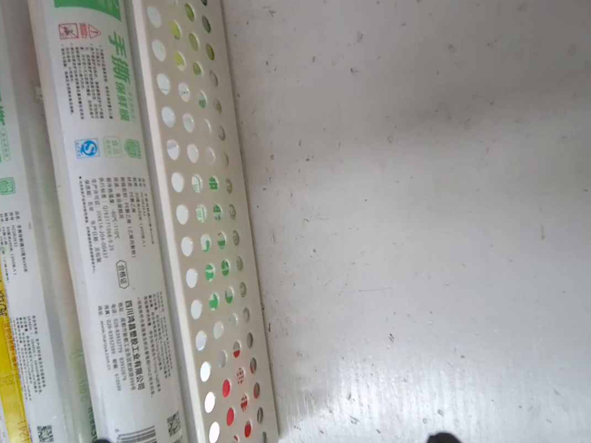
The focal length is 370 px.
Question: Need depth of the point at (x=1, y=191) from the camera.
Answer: 21.0 centimeters

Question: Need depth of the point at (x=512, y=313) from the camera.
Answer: 18.8 centimeters

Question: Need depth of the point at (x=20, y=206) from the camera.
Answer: 21.0 centimeters

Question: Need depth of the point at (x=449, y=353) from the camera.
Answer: 19.8 centimeters

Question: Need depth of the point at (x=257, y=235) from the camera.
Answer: 23.7 centimeters

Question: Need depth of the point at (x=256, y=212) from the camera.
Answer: 23.7 centimeters

